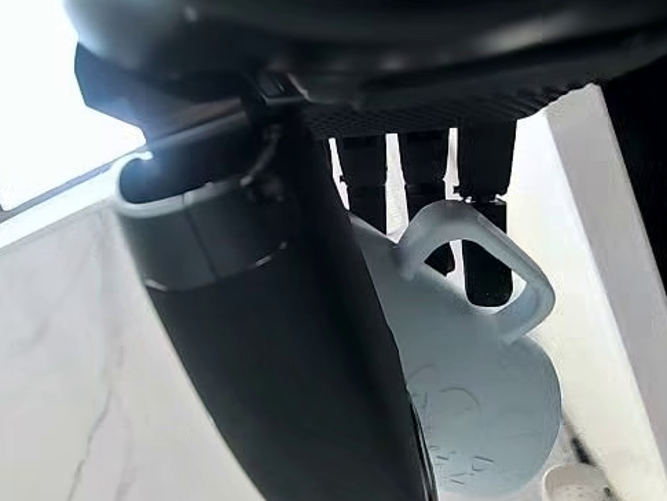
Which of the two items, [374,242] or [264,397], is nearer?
[264,397]

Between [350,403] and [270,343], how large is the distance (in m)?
0.020

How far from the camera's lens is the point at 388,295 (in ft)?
0.370

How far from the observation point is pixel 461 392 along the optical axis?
0.121 metres

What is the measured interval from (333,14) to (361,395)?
0.062 meters

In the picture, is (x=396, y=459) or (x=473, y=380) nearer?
(x=396, y=459)

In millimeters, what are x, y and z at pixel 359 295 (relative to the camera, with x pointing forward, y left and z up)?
(75, -5, -8)

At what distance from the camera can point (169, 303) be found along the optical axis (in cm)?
7.0

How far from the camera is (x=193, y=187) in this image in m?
0.064

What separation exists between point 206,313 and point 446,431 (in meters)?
0.088

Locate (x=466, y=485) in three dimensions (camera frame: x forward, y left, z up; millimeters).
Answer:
(136, -44, -77)

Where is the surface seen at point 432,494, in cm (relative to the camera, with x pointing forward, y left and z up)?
(10.2, -2.4, -5.9)

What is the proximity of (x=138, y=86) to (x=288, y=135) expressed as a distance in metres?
0.021

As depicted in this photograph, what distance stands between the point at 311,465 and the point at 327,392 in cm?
1.8

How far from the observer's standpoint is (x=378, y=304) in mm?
81

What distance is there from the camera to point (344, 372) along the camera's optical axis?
0.246ft

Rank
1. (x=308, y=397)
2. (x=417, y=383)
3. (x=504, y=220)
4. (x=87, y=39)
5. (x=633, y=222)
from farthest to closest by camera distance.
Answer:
(x=633, y=222), (x=504, y=220), (x=417, y=383), (x=308, y=397), (x=87, y=39)

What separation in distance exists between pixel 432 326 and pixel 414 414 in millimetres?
29

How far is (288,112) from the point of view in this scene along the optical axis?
0.203ft

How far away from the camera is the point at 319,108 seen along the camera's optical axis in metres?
0.068

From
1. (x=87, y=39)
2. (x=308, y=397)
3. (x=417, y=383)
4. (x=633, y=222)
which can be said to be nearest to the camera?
(x=87, y=39)

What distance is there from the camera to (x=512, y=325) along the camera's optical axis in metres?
0.128

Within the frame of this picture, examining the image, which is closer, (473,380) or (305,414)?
(305,414)
